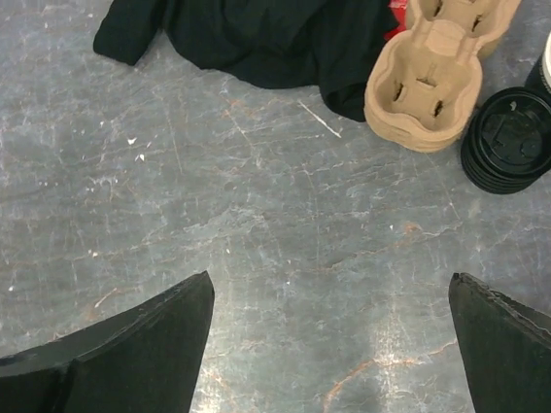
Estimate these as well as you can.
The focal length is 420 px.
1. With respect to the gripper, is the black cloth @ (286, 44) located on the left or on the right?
left
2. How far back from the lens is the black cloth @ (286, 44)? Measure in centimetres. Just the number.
44.7
